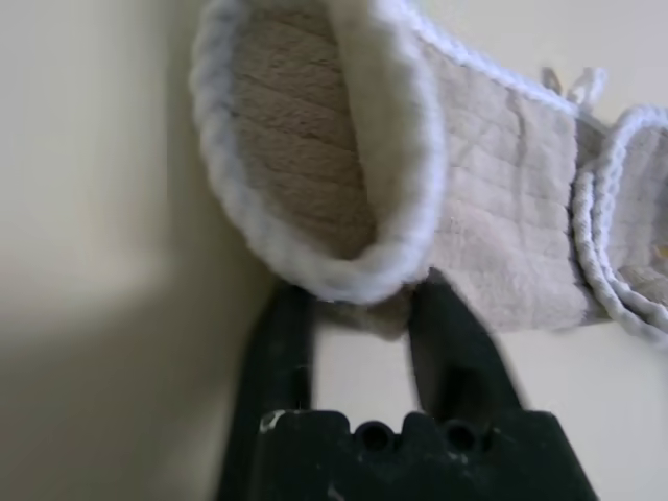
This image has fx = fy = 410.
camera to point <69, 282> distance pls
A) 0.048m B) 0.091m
B
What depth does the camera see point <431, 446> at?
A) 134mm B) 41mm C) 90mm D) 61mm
D
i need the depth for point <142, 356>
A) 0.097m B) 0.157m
A
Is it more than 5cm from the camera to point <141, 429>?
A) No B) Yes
B
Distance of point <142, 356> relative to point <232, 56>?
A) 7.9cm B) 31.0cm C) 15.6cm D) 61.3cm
A
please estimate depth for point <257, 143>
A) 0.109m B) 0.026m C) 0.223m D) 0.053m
A
